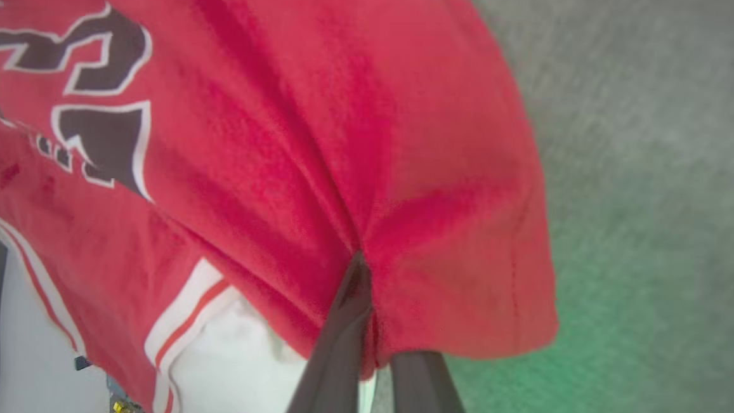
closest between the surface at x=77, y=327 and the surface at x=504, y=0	surface at x=504, y=0
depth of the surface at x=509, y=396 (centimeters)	10.1
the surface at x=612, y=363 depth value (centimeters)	9.0
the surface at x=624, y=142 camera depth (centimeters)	8.2
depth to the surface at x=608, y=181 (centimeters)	8.5
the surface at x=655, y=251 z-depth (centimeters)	8.3
